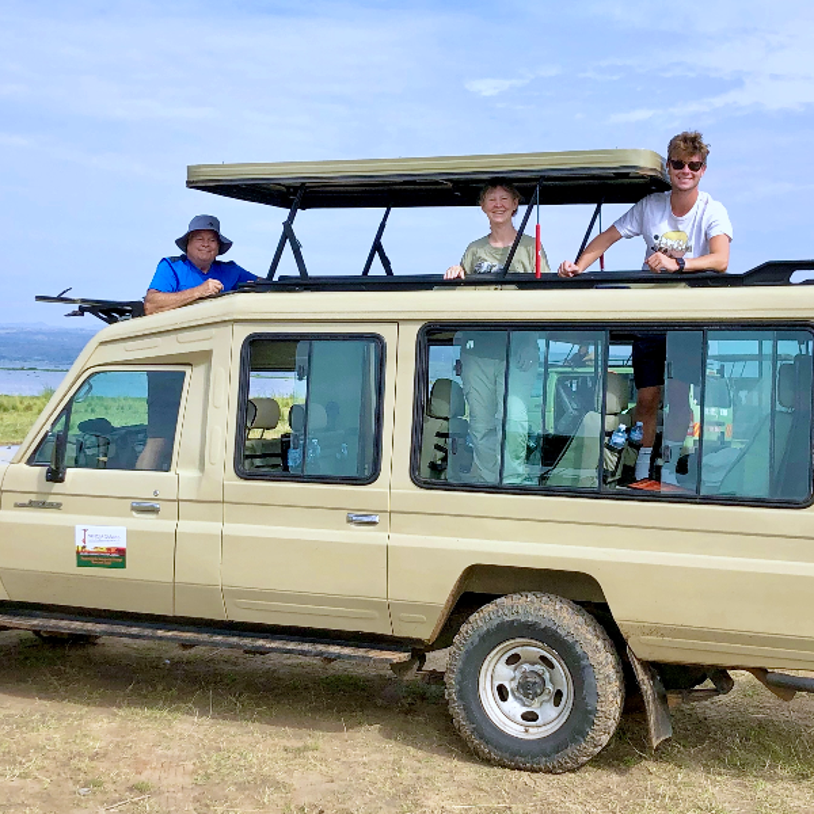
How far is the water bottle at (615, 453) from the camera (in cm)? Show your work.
Edge pixels: (619, 424), (609, 483)
True span ≈ 27.6 cm
Span in the image = √((619 - 609)² + (483 - 424)²) = 60 px
Focal length ≈ 1280 px
Depth = focal length × true span / span in the image = 1280 × 27.6 / 60 = 588.8 cm
